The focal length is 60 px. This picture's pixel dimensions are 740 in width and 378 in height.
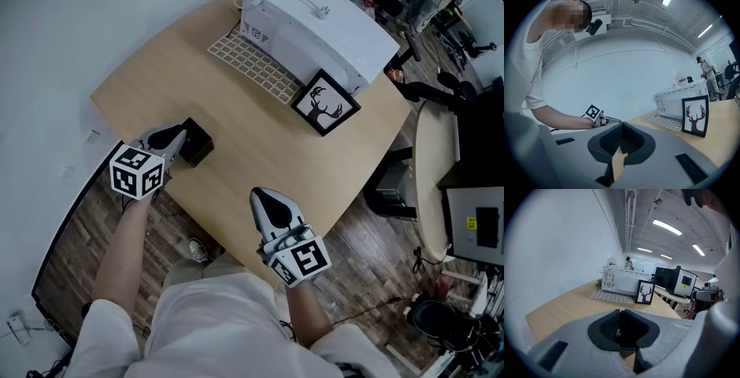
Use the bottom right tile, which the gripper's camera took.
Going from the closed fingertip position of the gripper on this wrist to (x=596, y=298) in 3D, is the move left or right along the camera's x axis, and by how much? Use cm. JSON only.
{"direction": "left", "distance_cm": 21.1}

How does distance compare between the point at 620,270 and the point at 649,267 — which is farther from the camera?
the point at 649,267

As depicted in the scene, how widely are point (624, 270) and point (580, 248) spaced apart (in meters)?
0.672

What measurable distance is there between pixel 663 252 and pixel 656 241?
1.719m

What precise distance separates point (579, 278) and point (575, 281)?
0.091 metres

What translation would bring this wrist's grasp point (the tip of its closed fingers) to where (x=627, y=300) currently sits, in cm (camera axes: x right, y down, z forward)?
(3.9, 10.8, 36.3)

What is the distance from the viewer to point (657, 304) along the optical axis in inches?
18.91

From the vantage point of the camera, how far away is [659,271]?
49.94 inches

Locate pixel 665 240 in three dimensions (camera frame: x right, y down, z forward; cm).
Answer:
(325.9, -315.7, 287.9)

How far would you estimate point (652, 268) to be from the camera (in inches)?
206.24

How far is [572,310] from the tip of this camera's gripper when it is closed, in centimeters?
35.1

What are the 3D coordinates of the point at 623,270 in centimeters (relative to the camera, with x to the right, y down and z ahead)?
(1.8, -10.6, 48.2)

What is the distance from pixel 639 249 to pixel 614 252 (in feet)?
12.321

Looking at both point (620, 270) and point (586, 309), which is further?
point (620, 270)

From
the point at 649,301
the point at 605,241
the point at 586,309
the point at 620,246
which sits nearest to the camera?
the point at 586,309

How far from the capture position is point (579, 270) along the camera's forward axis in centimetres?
65.7

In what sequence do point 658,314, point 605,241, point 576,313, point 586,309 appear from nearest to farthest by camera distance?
point 576,313, point 586,309, point 658,314, point 605,241

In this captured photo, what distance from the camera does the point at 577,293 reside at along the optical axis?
41.8 centimetres

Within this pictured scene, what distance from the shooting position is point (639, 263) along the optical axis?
525.8 cm

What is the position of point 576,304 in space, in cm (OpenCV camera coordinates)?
(-31.0, 15.0, 30.0)

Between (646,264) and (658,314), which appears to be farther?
(646,264)

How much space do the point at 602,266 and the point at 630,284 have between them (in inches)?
47.34

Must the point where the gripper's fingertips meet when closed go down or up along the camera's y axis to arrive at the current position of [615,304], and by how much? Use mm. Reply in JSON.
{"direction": "down", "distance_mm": 114}

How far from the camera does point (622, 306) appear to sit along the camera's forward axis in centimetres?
39.6

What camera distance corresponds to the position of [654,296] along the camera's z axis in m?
0.642

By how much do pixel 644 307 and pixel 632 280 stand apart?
25.2cm

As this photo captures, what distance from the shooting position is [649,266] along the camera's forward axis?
17.107 feet
